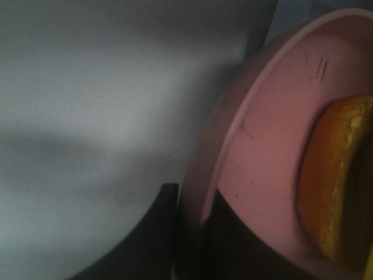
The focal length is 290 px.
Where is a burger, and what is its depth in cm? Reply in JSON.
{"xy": [335, 181], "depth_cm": 13.6}
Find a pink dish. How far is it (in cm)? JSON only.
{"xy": [256, 146], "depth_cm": 13.5}
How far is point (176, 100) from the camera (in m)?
0.193
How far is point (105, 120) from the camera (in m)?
0.172
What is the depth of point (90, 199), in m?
0.175
